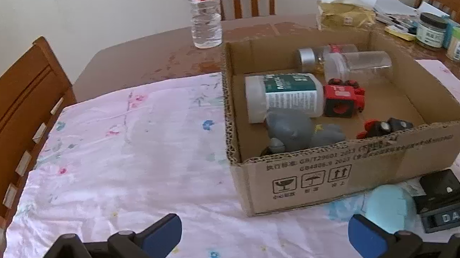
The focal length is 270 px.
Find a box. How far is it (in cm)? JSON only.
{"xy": [338, 171], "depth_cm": 21.4}
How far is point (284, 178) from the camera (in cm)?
20.6
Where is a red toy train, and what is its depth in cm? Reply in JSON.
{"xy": [344, 99], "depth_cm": 28.6}
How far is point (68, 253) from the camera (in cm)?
7.2
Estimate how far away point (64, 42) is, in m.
1.021
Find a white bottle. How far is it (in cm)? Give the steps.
Location: (285, 95)
Opposite edges: (245, 100), (323, 93)
Apparent size = √((323 - 245)² + (100 - 93)²) = 78 px
Actual size ≈ 8.2 cm
Depth = focal length × actual size / apparent size = 270 × 8.2 / 78 = 28.4 cm
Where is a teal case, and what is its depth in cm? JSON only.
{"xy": [386, 208], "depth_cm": 21.9}
